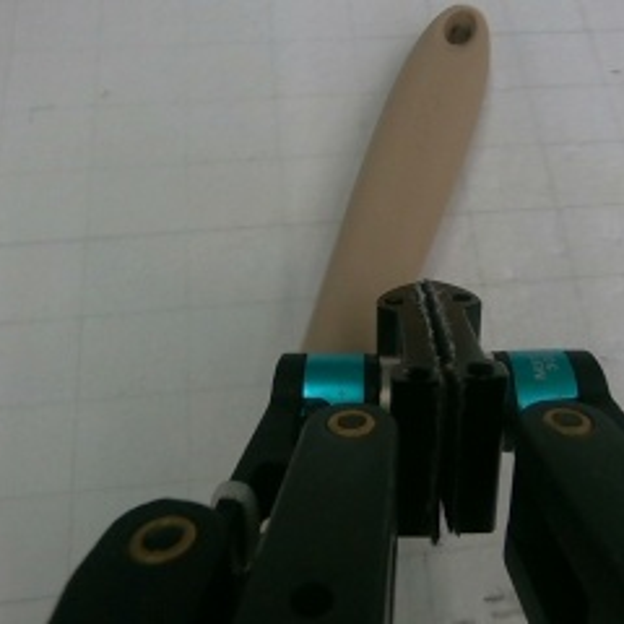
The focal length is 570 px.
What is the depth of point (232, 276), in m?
0.135
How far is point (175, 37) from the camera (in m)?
0.158
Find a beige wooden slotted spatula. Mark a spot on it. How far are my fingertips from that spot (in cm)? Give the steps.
Where the fingertips would meet: pixel (408, 344), depth: about 11.2 cm
Beige wooden slotted spatula: pixel (414, 154), depth: about 14.2 cm
Forward = object depth - fingertip depth = 14.2 - 11.2 = 3.0 cm
Right of the fingertips: about 0.4 cm
Down from the fingertips: about -4.6 cm
Distance = sqrt(forward^2 + right^2 + down^2) = sqrt(3.0^2 + 0.4^2 + (-4.6)^2) = 5.5 cm
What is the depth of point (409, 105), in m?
0.146
